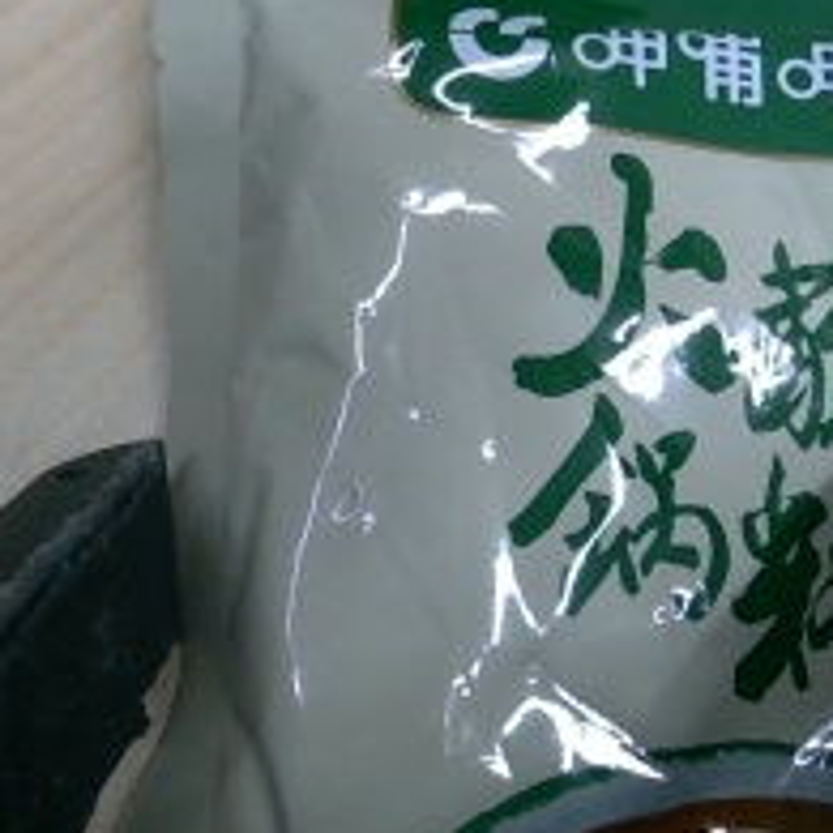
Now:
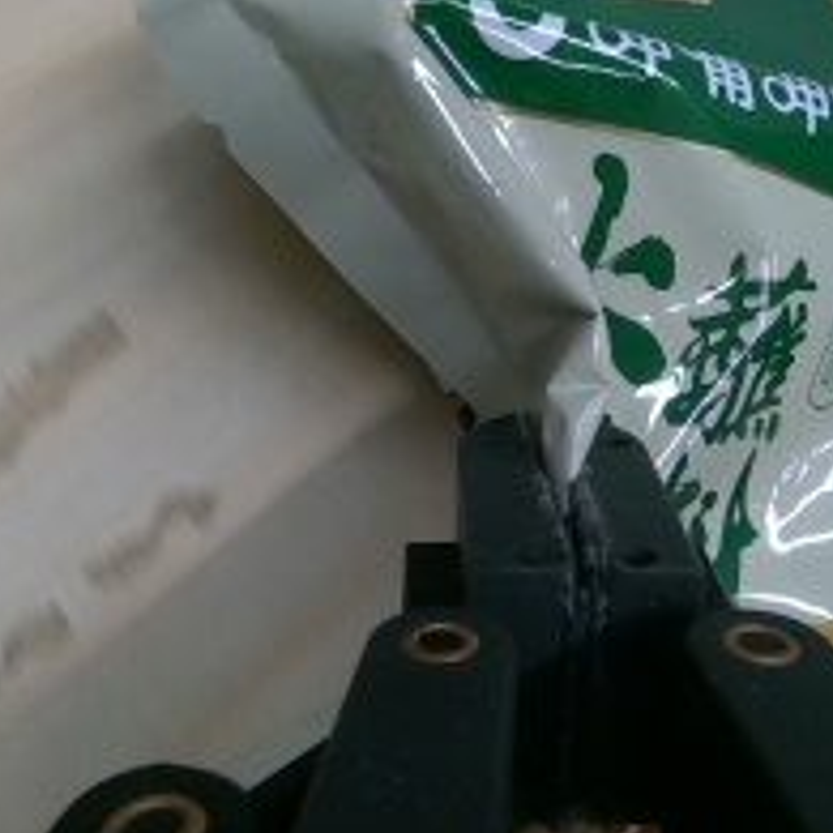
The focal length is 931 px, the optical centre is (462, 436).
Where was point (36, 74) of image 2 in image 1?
[75, 214]
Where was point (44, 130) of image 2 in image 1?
[89, 285]
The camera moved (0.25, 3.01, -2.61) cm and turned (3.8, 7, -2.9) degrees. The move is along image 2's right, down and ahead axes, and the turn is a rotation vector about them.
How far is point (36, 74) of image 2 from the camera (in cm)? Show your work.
In image 1: (75, 214)
Lens distortion: small
Corrected for the turn = (75, 214) rotated by (-3.8, -7, 2.9) degrees = (-48, 244)
Disparity in y = 244 - 74 = 170 px
Pixels from centre = 244 - 436 = -192 px
Depth = (focal length * move down - pixels from centre * move ahead) / disparity = (931 * 3.01 - (-192) * (-2.61)) / 170 = (2802.31 - 501.12) / 170 = 2301.19 / 170 = 13.5 cm
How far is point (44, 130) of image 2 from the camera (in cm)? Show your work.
In image 1: (89, 285)
Lens distortion: small
Corrected for the turn = (89, 285) rotated by (-3.8, -7, 2.9) degrees = (-39, 318)
Disparity in y = 318 - 130 = 188 px
Pixels from centre = 318 - 436 = -118 px
Depth = (focal length * move down - pixels from centre * move ahead) / disparity = (931 * 3.01 - (-118) * (-2.61)) / 188 = (2802.31 - 307.98) / 188 = 2494.33 / 188 = 13.3 cm
